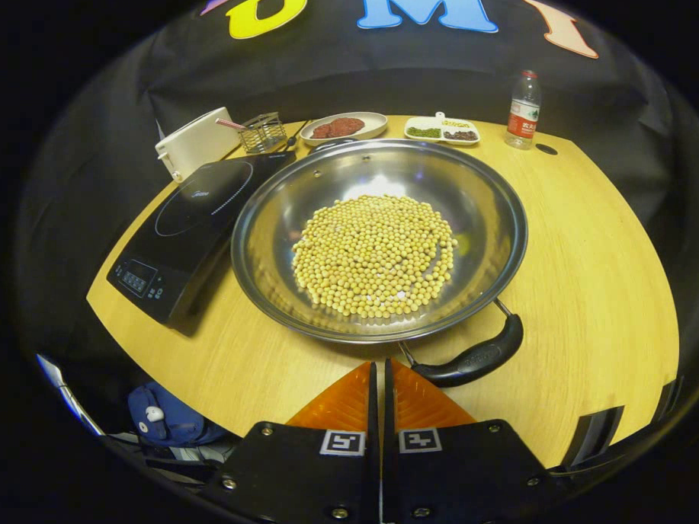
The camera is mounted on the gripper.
Q1. How far off is the plate at pixel <342, 126> from whoever took this picture?
A1. I'd say 0.492 m.

Q2. Camera distance of the big shiny pot at pixel <379, 239>?
A2. Around 0.254 m.

Q3. In this picture, how far from the camera is the toaster at pixel <193, 145>?
A3. The toaster at pixel <193, 145> sits about 0.446 m away.

Q4. Find the distance between the basket at pixel <263, 133> and the camera.
A4. Its depth is about 0.485 m.

Q5. distance from the cooktop at pixel <191, 228> to the bottle at pixel <522, 110>?
A5. ~0.617 m

Q6. If I'm looking through this camera, how far away is the spot at <208, 381>?
A6. It's 0.199 m away.

Q7. Distance from the toaster at pixel <193, 145> to the white dish at pixel <443, 129>?
A7. Roughly 0.591 m.

Q8. When you look at this picture and think about how far things are from the camera, which would you say is nearer, the white dish at pixel <443, 129> or the bottle at pixel <522, 110>?
A8. The bottle is closer to the camera.

